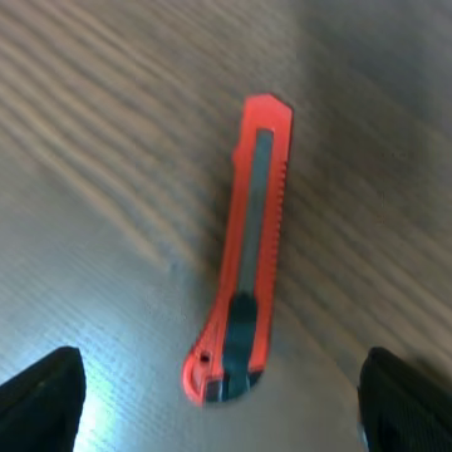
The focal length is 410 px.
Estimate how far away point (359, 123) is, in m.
0.21
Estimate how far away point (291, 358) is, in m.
0.20
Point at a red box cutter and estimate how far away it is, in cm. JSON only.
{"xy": [225, 362], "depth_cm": 18.1}
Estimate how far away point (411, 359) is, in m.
0.20
